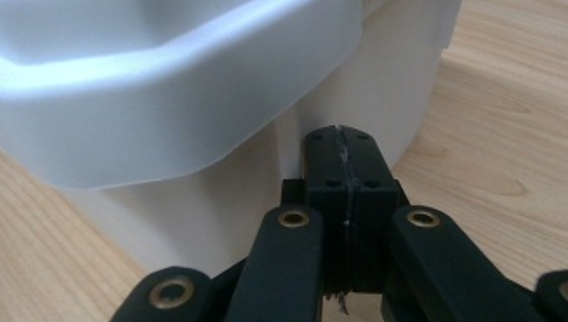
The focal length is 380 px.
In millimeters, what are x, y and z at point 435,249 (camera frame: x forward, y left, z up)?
(63, -25, -15)

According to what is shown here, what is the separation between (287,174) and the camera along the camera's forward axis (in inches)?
4.02

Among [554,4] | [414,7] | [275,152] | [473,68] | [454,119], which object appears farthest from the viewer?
[554,4]

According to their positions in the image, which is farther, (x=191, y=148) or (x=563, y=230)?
(x=563, y=230)

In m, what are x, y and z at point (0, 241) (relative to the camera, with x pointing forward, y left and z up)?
(0.195, 0.141, -0.040)

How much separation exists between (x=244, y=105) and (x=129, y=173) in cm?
2.2

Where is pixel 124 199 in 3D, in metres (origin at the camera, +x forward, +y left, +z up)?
(0.095, 0.039, -0.009)

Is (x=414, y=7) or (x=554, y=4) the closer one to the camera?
(x=414, y=7)

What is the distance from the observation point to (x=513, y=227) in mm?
174

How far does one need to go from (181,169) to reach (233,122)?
0.012 meters

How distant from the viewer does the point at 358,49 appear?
10.4cm

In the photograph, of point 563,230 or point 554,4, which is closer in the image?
point 563,230

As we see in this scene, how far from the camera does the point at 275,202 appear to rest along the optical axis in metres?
0.107

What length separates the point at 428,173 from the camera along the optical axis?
0.199m

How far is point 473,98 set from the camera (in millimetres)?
236

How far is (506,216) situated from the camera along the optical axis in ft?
0.584

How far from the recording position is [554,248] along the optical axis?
6.51 inches

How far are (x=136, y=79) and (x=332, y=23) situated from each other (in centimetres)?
4.3

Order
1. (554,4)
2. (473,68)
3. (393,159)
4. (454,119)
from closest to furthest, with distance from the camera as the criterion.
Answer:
1. (393,159)
2. (454,119)
3. (473,68)
4. (554,4)

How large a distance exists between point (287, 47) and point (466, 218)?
0.486ft

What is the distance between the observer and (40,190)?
21.6cm

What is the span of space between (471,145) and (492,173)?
0.021 metres
